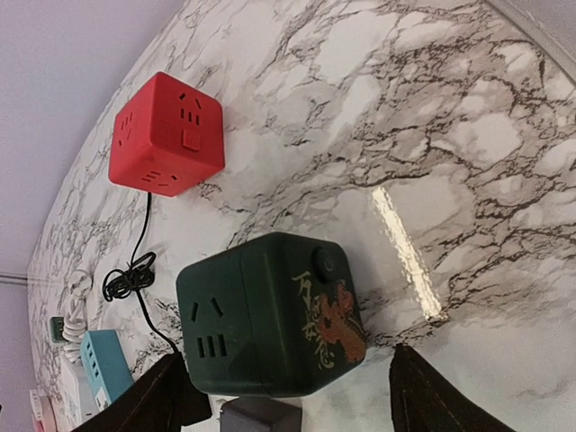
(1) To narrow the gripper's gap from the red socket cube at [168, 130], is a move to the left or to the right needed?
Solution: left
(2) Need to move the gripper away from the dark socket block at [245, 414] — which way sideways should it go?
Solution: right
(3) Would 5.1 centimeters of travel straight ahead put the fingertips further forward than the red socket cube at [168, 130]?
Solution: no
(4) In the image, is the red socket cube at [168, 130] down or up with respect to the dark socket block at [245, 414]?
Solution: up
